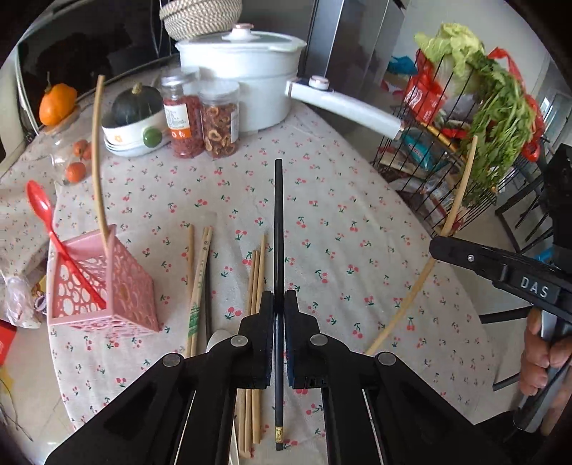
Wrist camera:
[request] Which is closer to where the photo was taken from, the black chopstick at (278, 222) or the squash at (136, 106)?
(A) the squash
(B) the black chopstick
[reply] B
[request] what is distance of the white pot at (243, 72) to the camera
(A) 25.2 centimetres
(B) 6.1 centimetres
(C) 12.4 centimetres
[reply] A
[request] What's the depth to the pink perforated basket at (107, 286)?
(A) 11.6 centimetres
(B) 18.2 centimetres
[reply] A
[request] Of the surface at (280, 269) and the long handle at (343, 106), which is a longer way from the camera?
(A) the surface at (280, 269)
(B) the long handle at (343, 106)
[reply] B
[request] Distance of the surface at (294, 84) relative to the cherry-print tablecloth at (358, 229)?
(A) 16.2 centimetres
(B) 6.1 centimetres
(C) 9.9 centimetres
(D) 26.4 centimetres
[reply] D
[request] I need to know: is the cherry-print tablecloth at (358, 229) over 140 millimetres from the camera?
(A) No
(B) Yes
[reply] B
